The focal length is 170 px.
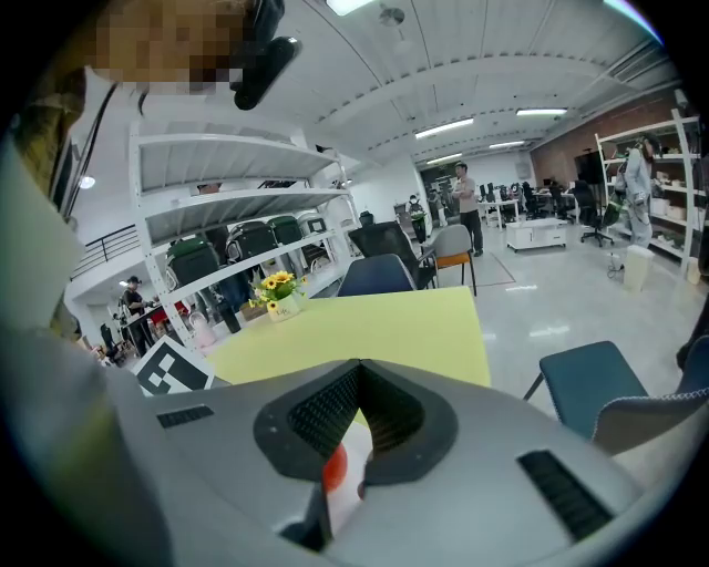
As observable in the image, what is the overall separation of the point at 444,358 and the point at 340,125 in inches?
145.11

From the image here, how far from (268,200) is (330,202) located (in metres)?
1.225

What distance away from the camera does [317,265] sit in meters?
2.539

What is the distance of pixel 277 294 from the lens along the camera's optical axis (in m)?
0.577

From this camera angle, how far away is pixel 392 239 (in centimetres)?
115.8

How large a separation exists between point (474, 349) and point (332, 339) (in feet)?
1.074

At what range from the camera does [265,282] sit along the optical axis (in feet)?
1.807

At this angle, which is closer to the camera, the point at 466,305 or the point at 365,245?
the point at 466,305

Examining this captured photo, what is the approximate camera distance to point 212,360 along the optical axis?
1.499 feet

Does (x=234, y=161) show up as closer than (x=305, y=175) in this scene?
Yes

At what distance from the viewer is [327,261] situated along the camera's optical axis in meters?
2.600

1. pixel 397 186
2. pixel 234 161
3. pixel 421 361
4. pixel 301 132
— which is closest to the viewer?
pixel 421 361

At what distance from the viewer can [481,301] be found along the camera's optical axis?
1534 millimetres

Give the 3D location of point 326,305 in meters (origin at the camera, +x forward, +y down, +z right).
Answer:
(0.638, 0.102, -0.127)

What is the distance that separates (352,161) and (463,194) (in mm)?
3247

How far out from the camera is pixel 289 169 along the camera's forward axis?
168.4 centimetres

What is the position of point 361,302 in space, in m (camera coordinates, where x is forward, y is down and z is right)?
(0.574, 0.083, 0.010)
